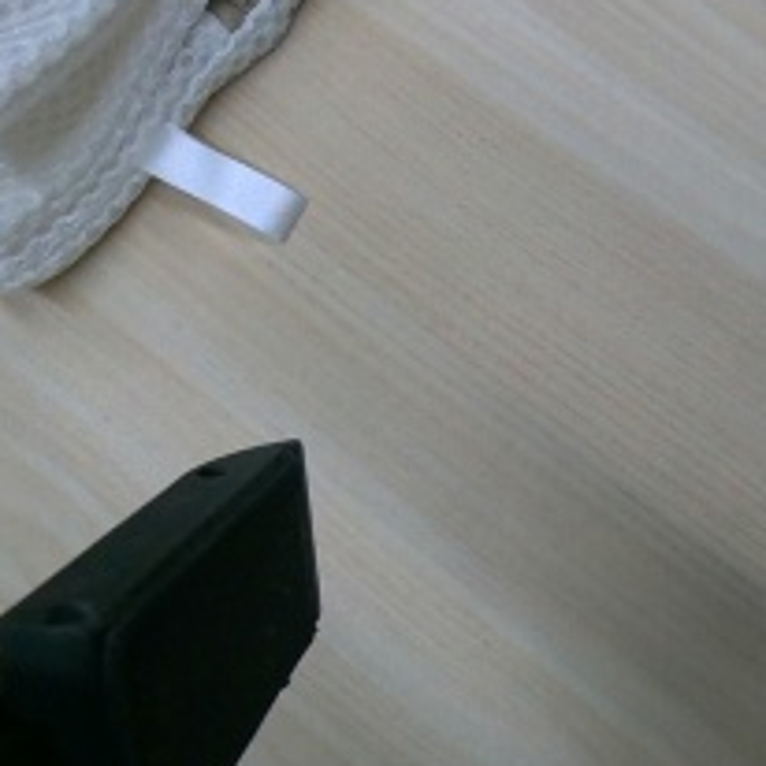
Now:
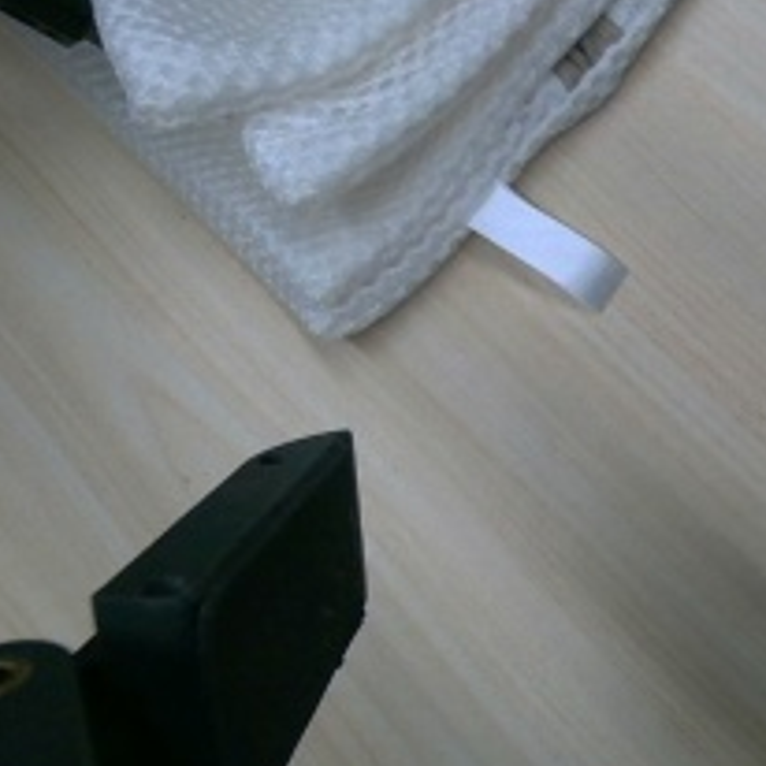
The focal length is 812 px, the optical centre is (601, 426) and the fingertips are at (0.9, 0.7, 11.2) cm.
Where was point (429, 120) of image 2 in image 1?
[69, 60]
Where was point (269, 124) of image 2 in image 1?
out of view
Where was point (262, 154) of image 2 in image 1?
out of view
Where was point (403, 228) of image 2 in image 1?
[73, 175]
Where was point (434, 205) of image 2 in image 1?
[104, 151]
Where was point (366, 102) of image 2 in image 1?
out of view
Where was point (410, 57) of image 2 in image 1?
out of view
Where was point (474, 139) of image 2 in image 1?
[135, 83]
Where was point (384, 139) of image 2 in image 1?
[20, 81]
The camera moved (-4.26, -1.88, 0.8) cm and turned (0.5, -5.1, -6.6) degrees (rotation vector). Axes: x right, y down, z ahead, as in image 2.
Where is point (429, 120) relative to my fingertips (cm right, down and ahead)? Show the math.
Same point in image 1: (69, 60)
Lens distortion: small
With the camera's turn undone = (69, 60) rotated by (-0.5, 5.1, 6.6) degrees = (210, 35)
Disparity in x = 210 - 429 = -219 px
Pixels from centre = 210 - 601 = -391 px
Depth = (focal length * move right - pixels from centre * move ahead) / disparity = (812 * (-4.26) - (-391) * 0.8) / (-219) = (-3459.12 - (-312.8)) / (-219) = -3146.32 / (-219) = 14.4 cm
Right of the camera = (x - centre x) * depth / focal length = (429 - 601) * 14.4 / 812 = -3.1 cm
Down from the camera = (y - centre y) * depth / focal length = (120 - 426) * 14.4 / 812 = -5.4 cm
Offset = (right, down, depth) - fingertips = (-3.1, -5.4, 14.4) - (0.9, 0.7, 11.2) = (-4.0, -6.1, 3.2) cm
Between the fingers? no
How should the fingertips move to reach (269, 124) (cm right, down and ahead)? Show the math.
Same point in image 1: out of view, so can't triangulate
Estimated depth: about 13.5 cm
Right of the camera = (x - centre x) * depth / focal length = (269 - 601) * 13.5 / 812 = -5.5 cm
Down from the camera = (y - centre y) * depth / focal length = (124 - 426) * 13.5 / 812 = -5.0 cm
Offset = (right, down, depth) - fingertips = (-5.5, -5.0, 13.5) - (0.9, 0.7, 11.2) = (-6.4, -5.7, 2.3) cm
Between the fingers? no
